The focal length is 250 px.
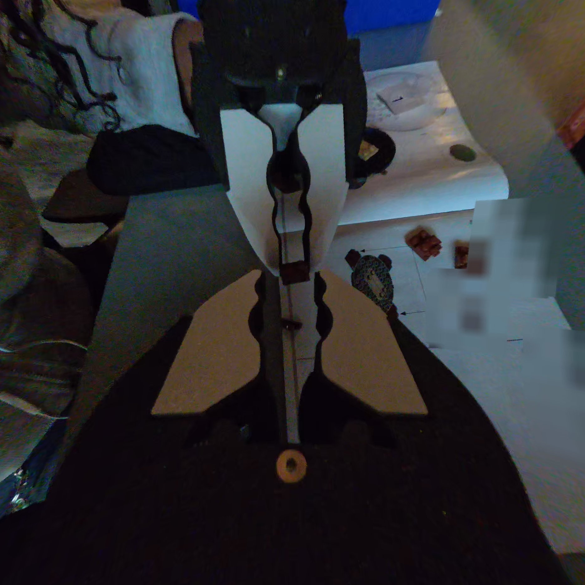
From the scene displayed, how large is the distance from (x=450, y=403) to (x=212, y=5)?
0.192 meters

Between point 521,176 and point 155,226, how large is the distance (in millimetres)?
302

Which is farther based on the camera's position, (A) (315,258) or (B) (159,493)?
(A) (315,258)

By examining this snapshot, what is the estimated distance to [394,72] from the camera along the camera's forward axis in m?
0.264

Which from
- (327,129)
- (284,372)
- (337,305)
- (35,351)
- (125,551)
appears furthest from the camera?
(35,351)

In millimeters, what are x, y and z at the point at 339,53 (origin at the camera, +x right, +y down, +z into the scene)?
(24, -121, 128)

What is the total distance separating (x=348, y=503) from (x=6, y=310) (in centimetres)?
27.1

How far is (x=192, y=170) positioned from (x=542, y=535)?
10.53 inches

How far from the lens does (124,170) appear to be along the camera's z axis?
23.0cm

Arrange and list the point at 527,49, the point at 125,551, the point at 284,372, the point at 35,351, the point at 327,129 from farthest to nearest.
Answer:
the point at 527,49 → the point at 35,351 → the point at 284,372 → the point at 327,129 → the point at 125,551

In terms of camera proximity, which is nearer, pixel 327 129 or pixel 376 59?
pixel 327 129

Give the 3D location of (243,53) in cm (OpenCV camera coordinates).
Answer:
(-2.4, -11.8, 12.5)

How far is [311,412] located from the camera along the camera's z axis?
0.150 m

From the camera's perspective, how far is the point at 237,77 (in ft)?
0.414

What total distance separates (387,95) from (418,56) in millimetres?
74

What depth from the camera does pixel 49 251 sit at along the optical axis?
0.932 ft

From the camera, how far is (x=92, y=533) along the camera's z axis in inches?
1.63

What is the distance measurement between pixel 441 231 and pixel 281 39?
15.4cm

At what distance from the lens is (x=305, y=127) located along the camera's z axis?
0.135m

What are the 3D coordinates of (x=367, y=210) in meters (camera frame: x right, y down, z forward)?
(0.060, -0.065, 0.198)

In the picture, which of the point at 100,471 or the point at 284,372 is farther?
the point at 284,372

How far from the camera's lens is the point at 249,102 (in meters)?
0.137

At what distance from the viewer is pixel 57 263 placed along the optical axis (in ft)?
0.881
